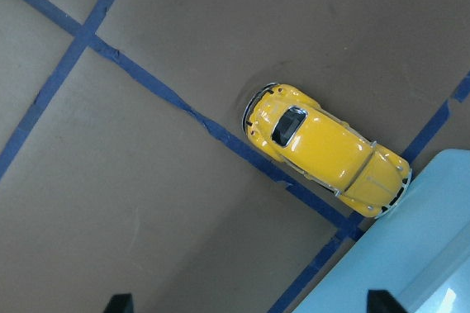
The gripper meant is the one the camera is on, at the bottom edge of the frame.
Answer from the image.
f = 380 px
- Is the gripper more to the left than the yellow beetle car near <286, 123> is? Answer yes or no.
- yes
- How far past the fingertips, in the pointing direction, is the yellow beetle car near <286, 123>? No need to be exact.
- 4 in
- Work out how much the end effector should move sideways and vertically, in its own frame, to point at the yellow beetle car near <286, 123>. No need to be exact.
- 1 in right and 3 in up
